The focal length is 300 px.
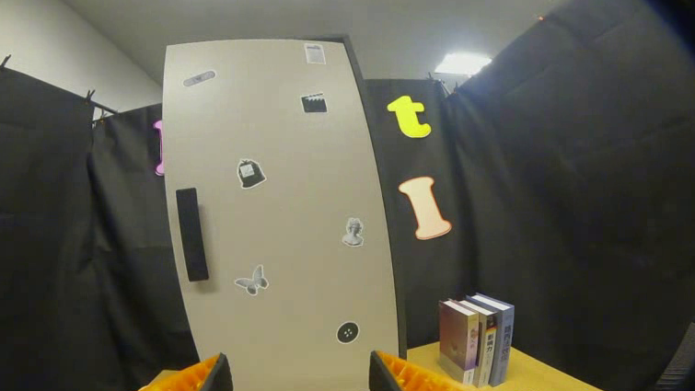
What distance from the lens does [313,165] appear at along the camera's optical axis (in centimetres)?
45.8

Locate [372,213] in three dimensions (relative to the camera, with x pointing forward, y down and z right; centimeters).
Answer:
(48.4, 3.3, 4.0)

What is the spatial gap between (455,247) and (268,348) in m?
0.920

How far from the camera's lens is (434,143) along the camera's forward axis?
1240mm

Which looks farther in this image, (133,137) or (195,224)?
(133,137)

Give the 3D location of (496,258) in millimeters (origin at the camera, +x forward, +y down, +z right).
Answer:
(986, 239, 552)

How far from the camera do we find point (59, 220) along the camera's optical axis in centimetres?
71.7

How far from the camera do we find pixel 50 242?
2.117 feet

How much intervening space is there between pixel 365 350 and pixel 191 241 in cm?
33.5

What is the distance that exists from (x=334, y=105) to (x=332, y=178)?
14.9cm

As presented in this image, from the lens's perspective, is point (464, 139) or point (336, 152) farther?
point (464, 139)

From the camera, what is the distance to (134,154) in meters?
1.045

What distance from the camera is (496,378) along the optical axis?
500 millimetres

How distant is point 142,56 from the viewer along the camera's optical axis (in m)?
1.820

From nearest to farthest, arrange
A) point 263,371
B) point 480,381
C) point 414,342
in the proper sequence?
point 263,371 < point 480,381 < point 414,342

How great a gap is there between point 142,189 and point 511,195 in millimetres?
1390

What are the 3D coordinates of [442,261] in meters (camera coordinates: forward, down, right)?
(1.096, 0.279, 0.371)

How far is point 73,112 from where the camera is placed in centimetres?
88.3

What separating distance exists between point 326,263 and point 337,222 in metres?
0.074

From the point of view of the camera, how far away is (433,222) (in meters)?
1.141

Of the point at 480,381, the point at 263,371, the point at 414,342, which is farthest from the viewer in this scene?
the point at 414,342

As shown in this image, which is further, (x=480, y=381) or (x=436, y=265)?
(x=436, y=265)

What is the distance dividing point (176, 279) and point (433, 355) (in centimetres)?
90.9
